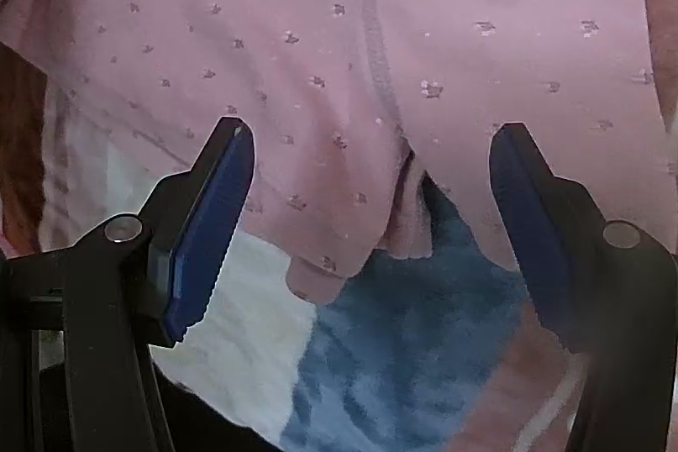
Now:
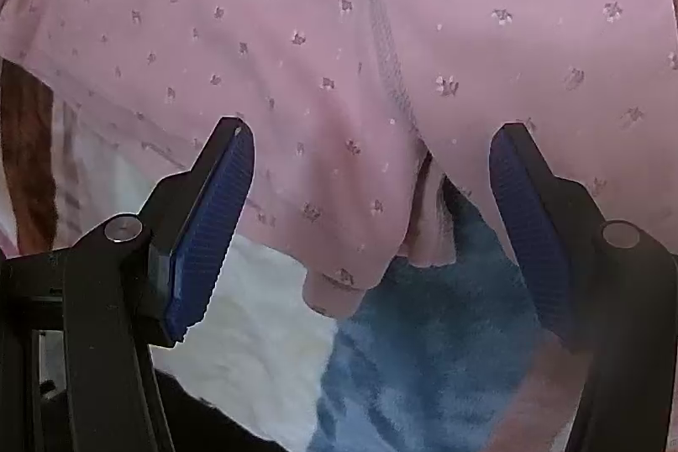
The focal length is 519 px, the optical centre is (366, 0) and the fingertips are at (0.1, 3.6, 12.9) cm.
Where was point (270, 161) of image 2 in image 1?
[260, 152]
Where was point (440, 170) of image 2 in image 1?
[421, 167]
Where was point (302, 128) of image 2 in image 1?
[292, 122]
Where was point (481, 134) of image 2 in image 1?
[469, 135]
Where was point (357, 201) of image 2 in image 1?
[342, 193]
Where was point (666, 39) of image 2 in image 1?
[638, 56]
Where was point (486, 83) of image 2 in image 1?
[467, 89]
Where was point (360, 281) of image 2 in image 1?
[341, 268]
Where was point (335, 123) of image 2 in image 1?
[324, 118]
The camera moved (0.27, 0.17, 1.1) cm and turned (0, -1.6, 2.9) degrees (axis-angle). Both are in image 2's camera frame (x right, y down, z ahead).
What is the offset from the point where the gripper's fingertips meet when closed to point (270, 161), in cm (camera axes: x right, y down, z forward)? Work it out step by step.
Same point in image 1: (260, 152)
Lens distortion: small
Corrected for the turn = (260, 152) rotated by (0, 1.6, -2.9) degrees = (283, 156)
Disparity in x = 283 - 270 = 13 px
Pixels from centre = 283 - 366 = -83 px
Depth = (focal length * move right - pixels from centre * move ahead) / disparity = (519 * 0.27 - (-83) * 1.1) / 13 = (140.13 - (-91.3)) / 13 = 231.43 / 13 = 17.8 cm
Right of the camera ≈ -3.5 cm
Down from the camera ≈ 5.8 cm
Offset = (right, down, depth) - fingertips = (-3.5, 5.8, 17.8) - (0.1, 3.6, 12.9) = (-3.6, 2.2, 4.9) cm
Between the fingers? no
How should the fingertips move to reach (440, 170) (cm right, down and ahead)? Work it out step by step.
Same point in image 1: (421, 167)
Lens distortion: small
Corrected for the turn = (421, 167) rotated by (0, 1.6, -2.9) degrees = (444, 164)
Disparity in y = 164 - 170 = -6 px, too small to triangulate
Depth ≈ 15.6 cm
Right of the camera ≈ 2.3 cm
Down from the camera ≈ 5.4 cm
Offset = (right, down, depth) - fingertips = (2.3, 5.4, 15.6) - (0.1, 3.6, 12.9) = (2.2, 1.8, 2.7) cm
Between the fingers? no
